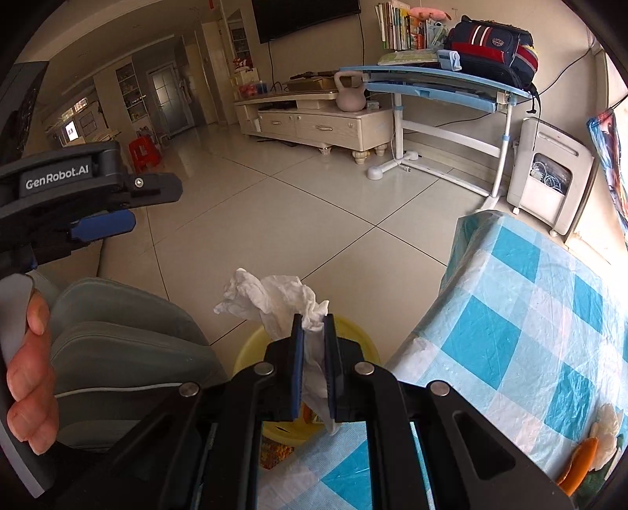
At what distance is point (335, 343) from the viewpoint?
88 mm

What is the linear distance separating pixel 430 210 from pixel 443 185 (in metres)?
0.259

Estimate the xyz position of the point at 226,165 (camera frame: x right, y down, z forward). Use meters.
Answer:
(-0.695, -0.774, 1.711)

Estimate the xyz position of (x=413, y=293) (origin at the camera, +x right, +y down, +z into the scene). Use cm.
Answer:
(29.3, 9.0, 66.9)

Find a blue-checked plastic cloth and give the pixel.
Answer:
(530, 313)

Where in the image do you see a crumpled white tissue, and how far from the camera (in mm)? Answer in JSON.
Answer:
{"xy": [270, 298], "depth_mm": 134}

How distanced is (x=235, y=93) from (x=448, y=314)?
9.999 ft

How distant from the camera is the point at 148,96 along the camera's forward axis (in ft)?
10.043

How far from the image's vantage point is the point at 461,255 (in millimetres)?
337

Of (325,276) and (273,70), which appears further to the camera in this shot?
(273,70)

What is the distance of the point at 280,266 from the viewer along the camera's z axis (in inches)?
32.69

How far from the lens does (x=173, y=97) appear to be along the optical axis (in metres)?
3.442

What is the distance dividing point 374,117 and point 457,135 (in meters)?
0.461

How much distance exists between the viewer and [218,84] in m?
2.799

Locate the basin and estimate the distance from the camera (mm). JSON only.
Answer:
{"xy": [353, 329], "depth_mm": 364}

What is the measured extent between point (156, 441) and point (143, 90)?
556.6 centimetres

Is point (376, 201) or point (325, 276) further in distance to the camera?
point (376, 201)

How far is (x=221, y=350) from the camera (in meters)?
0.627

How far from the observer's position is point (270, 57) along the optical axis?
1.690 metres

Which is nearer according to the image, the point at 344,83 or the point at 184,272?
the point at 184,272
